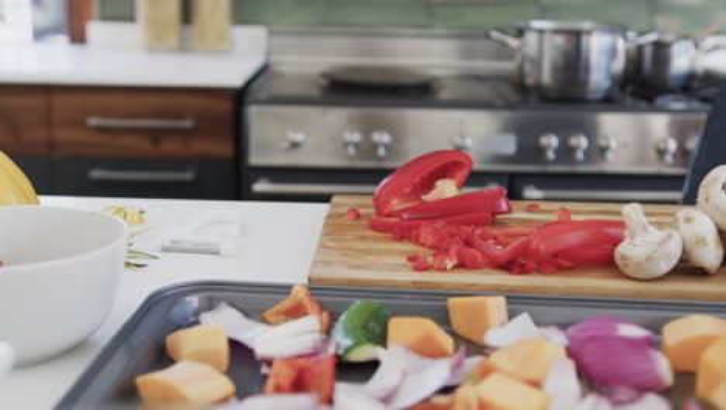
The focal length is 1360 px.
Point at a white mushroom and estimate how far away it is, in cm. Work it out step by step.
Pixel: (646, 247)
Endpoints: (622, 207), (663, 274)
Size in pixels = √((663 - 622)² + (274 - 207)²) = 79 px
Actual size ≈ 5.3 cm
Distance = focal length · actual size / size in pixels = 1360 · 5.3 / 79 = 91.2 cm
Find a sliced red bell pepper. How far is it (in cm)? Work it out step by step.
Pixel: (458, 205)
Endpoints: (391, 215), (508, 199)
Size in pixels = √((508 - 391)² + (215 - 199)²) = 118 px
Actual size ≈ 9.0 cm
Distance = focal length · actual size / size in pixels = 1360 · 9.0 / 118 = 103.7 cm
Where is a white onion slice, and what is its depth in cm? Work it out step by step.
Pixel: (235, 323)
Endpoints: (203, 312), (259, 334)
Size in pixels = √((259 - 203)² + (334 - 312)²) = 60 px
Actual size ≈ 3.7 cm
Distance = focal length · actual size / size in pixels = 1360 · 3.7 / 60 = 83.9 cm
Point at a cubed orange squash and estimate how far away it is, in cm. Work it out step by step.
Pixel: (183, 385)
Endpoints: (137, 387), (233, 384)
Size in pixels = √((233 - 137)² + (387 - 384)²) = 96 px
Actual size ≈ 5.2 cm
Distance = focal length · actual size / size in pixels = 1360 · 5.2 / 96 = 73.7 cm
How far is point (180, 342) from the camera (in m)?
0.79
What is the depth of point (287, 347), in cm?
78.7
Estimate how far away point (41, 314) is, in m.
0.75
